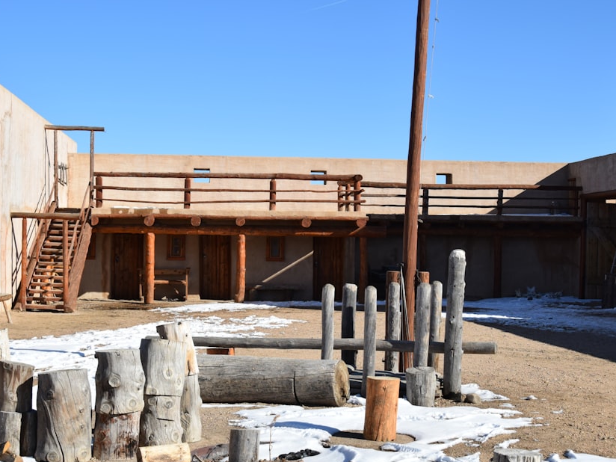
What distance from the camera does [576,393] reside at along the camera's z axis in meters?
8.78

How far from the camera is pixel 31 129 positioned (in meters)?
19.1

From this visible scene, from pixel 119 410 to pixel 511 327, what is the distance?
10.9m

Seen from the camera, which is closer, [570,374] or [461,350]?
[461,350]

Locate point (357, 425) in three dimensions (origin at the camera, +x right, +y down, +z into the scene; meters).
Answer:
(0.48, 1.87, 7.22)

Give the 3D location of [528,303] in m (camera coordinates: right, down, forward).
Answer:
(6.03, 2.00, 20.64)

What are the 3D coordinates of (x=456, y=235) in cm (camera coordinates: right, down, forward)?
(444, 12, 2256)

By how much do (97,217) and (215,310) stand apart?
159 inches

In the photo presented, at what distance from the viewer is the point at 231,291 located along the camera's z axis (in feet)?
72.3

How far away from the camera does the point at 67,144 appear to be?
76.3 ft

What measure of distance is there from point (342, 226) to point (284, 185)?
4.12 m

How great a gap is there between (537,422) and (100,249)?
54.5 ft

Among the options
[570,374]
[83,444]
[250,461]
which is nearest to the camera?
[250,461]

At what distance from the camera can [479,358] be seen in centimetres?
1149

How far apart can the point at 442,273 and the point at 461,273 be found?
14.9m

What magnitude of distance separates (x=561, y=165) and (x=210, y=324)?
15.2 m

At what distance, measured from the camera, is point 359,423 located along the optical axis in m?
7.30

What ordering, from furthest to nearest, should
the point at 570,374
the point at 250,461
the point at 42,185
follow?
the point at 42,185 > the point at 570,374 > the point at 250,461

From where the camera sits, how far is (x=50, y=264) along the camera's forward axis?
17968mm

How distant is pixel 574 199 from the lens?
23080 mm

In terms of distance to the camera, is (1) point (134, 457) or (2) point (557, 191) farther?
(2) point (557, 191)

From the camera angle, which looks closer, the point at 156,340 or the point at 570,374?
the point at 156,340

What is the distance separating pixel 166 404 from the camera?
20.3 feet
